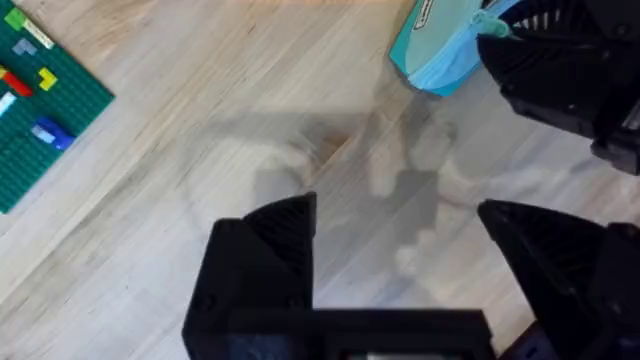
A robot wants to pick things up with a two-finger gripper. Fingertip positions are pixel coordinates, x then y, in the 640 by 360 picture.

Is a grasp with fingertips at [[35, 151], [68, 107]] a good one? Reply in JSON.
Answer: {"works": true}

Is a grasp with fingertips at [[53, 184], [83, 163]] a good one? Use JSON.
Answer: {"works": false, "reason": "misses"}

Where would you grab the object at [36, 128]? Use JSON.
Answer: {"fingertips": [[40, 145], [67, 117]]}

